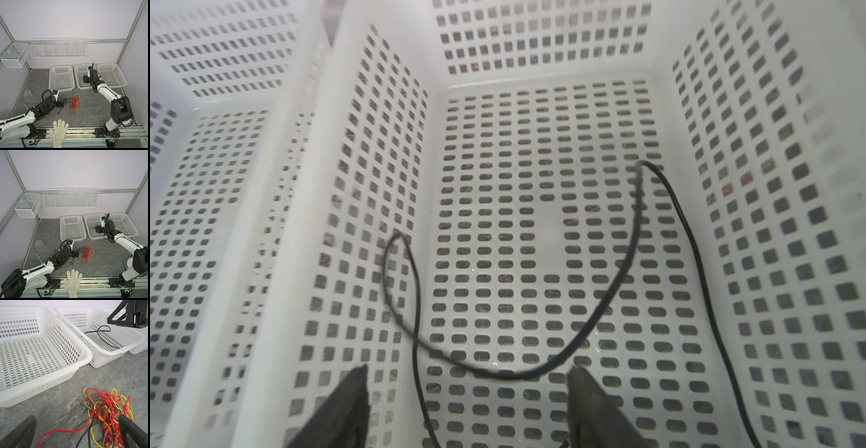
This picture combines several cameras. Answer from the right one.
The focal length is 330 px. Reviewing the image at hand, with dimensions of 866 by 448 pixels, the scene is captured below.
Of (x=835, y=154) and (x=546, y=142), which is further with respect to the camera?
(x=546, y=142)

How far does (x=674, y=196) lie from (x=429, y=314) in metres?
0.186

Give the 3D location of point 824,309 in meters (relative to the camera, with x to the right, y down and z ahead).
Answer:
(0.135, 0.034, 0.167)

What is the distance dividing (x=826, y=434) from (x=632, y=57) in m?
0.239

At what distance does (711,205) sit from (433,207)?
18.9 centimetres

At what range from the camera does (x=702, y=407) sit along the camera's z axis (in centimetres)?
21.0

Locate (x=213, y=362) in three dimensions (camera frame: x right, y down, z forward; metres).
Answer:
(-0.133, 0.059, 0.140)

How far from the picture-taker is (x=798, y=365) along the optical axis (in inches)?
6.99

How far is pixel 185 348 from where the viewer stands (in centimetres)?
24.1

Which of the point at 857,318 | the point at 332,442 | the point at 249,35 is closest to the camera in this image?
the point at 332,442

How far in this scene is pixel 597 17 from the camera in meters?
0.253

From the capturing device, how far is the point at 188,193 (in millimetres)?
288

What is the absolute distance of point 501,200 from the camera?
0.854 ft

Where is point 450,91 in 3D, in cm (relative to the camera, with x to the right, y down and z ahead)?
(-5.4, -11.4, 29.4)

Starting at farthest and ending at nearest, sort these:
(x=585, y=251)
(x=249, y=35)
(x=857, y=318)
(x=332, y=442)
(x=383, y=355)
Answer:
(x=249, y=35) > (x=585, y=251) > (x=383, y=355) > (x=857, y=318) > (x=332, y=442)

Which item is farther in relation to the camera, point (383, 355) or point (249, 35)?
point (249, 35)

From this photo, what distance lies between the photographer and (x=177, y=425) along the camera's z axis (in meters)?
0.131

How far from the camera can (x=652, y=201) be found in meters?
0.247

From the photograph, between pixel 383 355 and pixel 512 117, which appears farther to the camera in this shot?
pixel 512 117

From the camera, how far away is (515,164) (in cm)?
26.5

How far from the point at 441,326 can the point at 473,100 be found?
7.01 inches

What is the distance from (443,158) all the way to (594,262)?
0.140 m

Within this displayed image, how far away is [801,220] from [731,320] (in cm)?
6.6
